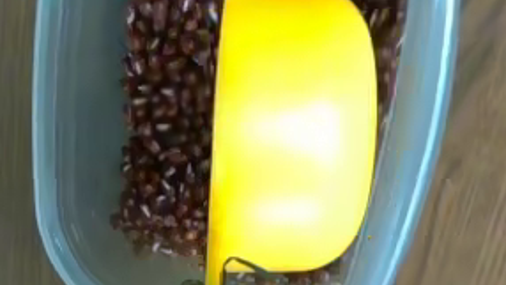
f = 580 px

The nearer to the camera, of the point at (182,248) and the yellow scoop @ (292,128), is the yellow scoop @ (292,128).
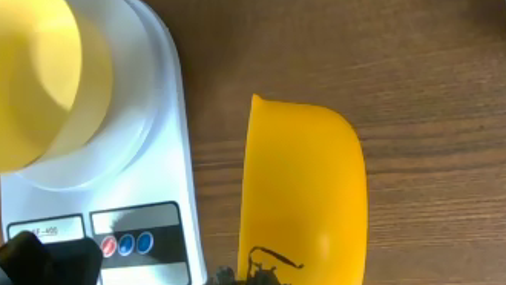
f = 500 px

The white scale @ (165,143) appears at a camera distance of 320 mm.
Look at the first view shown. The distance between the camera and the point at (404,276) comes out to 239 mm.
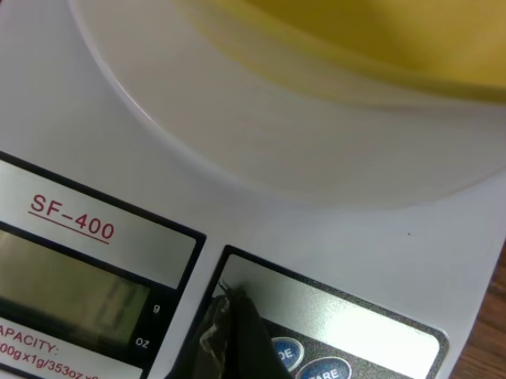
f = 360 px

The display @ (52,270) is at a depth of 93 mm.
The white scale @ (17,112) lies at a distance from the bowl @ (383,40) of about 92 mm.
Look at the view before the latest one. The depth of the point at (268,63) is 325 mm.
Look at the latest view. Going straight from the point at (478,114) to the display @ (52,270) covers 114 mm.
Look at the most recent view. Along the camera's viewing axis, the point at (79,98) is 90 mm out.
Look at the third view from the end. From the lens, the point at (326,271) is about 198 mm away.
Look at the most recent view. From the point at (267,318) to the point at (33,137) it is 78 mm.
